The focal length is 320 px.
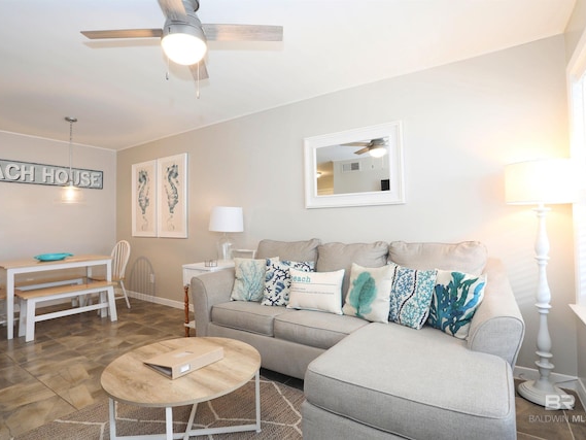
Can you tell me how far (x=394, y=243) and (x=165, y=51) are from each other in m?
2.01

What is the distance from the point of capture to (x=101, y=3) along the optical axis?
1784 millimetres

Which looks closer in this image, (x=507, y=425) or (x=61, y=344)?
(x=507, y=425)

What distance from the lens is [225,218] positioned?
3.38 metres

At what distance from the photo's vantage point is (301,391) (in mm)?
2159

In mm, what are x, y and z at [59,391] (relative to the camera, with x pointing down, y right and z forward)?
(1182, -1618, 2148)

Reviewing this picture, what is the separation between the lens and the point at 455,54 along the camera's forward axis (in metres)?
2.43

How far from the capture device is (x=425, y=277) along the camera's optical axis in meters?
2.08

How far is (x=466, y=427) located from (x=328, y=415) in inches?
21.3

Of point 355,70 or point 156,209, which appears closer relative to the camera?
point 355,70

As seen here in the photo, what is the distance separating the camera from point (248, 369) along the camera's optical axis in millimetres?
1557

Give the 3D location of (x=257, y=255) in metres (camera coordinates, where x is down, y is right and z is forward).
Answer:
(0.36, -0.36, 3.24)

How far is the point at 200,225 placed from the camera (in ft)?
13.6

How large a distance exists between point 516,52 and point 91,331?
459 centimetres

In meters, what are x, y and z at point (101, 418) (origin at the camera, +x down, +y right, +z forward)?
(1.17, -1.13, 1.84)

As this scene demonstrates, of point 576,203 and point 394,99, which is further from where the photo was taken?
point 394,99

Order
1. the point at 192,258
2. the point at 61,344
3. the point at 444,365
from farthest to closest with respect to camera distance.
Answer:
the point at 192,258
the point at 61,344
the point at 444,365

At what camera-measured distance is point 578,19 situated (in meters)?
1.86

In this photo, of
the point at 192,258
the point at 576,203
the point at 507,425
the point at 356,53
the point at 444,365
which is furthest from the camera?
the point at 192,258

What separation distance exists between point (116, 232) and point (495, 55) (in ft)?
18.0

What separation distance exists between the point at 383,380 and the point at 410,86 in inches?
92.4

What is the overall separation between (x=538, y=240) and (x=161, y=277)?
4314mm

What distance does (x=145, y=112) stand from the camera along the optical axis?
3.58 metres
